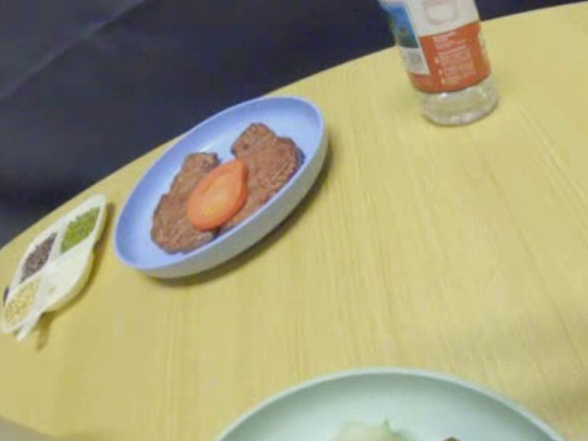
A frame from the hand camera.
Given the spot at pixel column 272, row 36 and the spot at pixel column 68, row 182, the farther one from the lens is the spot at pixel column 68, row 182.
In this image, the depth of the spot at pixel column 68, row 422 is roughly 31.8 cm.
Seen from the camera, the spot at pixel column 408, row 47 lies further off than the spot at pixel column 460, row 387 by about 14.2 cm.
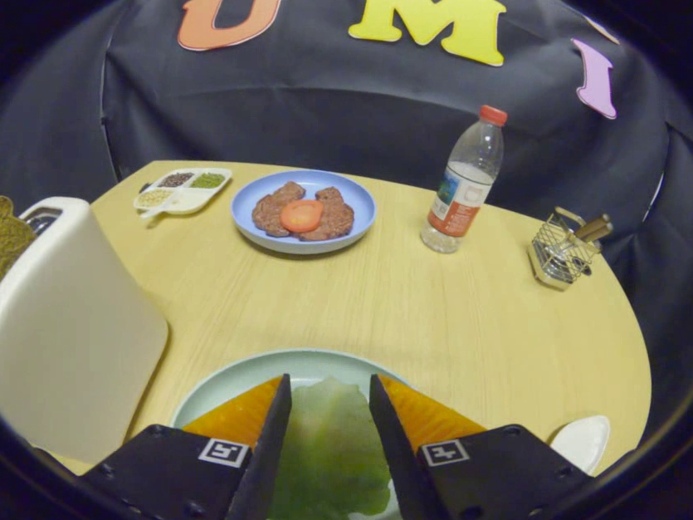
Given the blue plate seen at column 355, row 196 and the pale green plate seen at column 229, row 379, the farther one from the lens is the blue plate.
In this image, the depth of the divided snack tray seen at column 182, row 189 is roughly 38.5 cm.
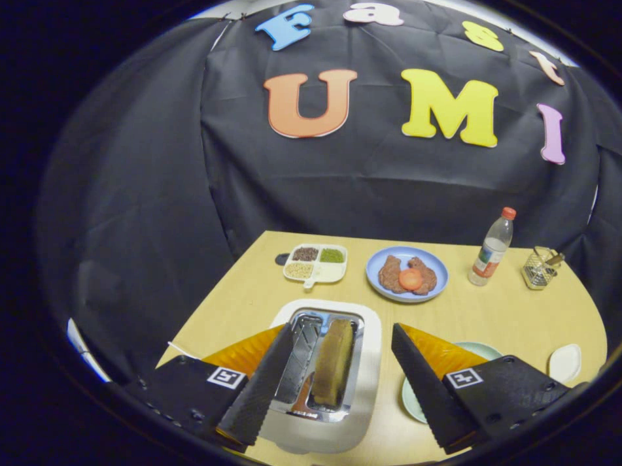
Given the spot at pixel column 494, row 332 and the blue plate seen at column 407, row 254, the farther one from the lens is the blue plate seen at column 407, row 254.
In this image, the depth of the plastic bottle seen at column 492, row 248 is roughly 34.2 cm.
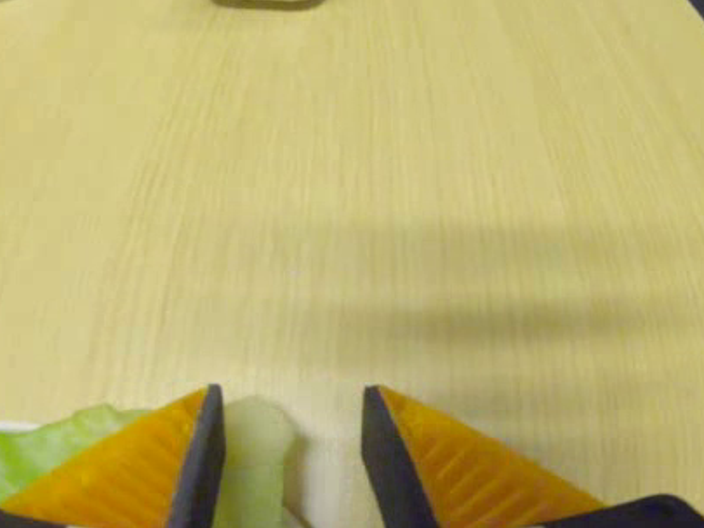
Given the spot at pixel column 671, row 33 and the spot at pixel column 266, row 162, the farther one from the lens is the spot at pixel column 671, row 33.
In this image, the depth of the pale wooden tabletop seen at column 386, row 184 is roughly 22.1 cm.
